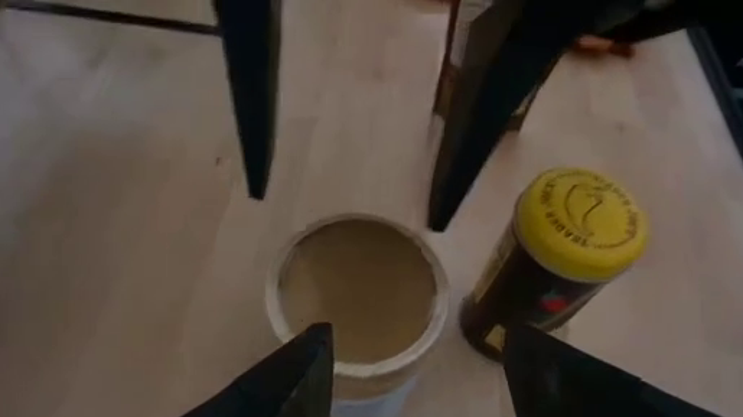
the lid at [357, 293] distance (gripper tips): 6 cm
